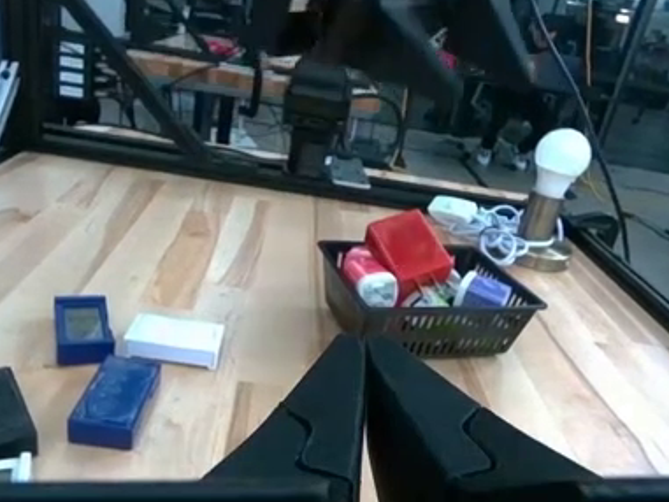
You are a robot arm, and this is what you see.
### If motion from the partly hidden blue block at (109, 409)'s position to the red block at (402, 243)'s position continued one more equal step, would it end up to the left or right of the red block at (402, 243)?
right

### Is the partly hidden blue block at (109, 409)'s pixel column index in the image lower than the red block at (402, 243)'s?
yes

